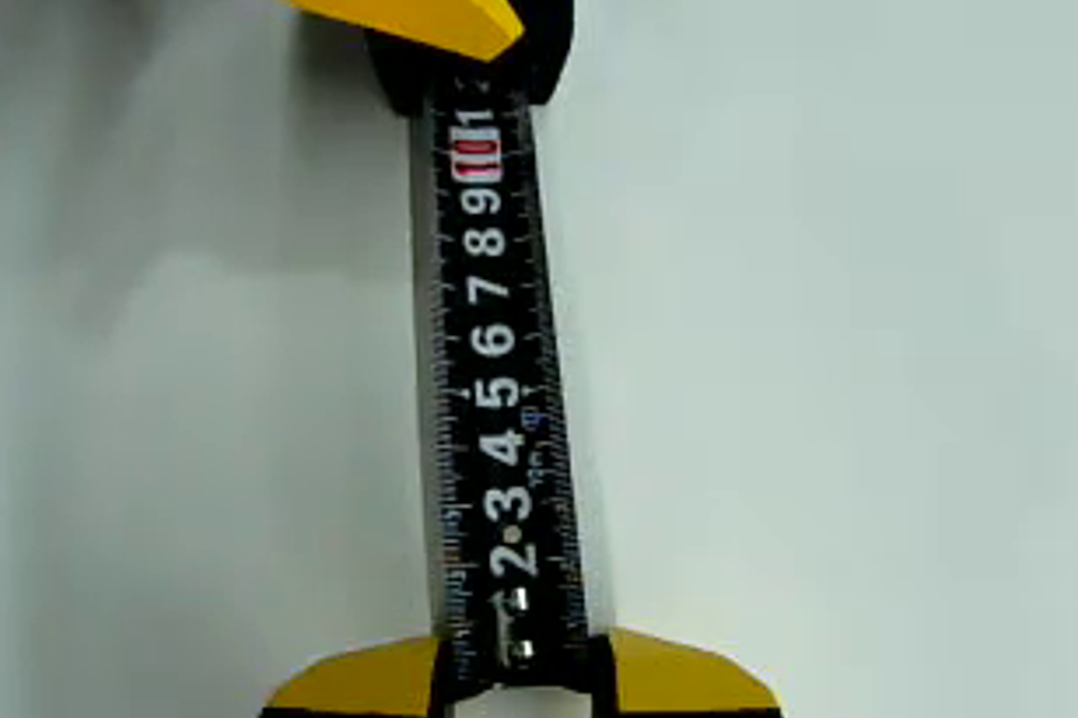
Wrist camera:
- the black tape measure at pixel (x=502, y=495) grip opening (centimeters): 2.1
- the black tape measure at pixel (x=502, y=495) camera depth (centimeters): 11.6
